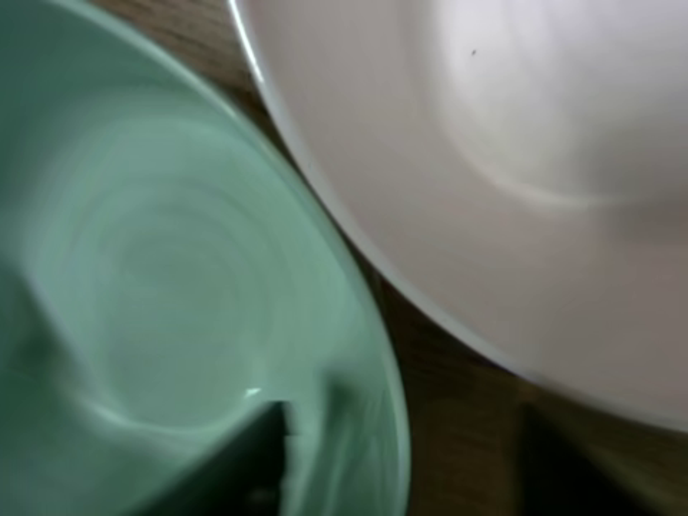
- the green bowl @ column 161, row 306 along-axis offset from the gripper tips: 24 mm
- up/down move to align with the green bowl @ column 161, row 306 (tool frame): Up by 13 mm
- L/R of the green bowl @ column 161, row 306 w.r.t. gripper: Left
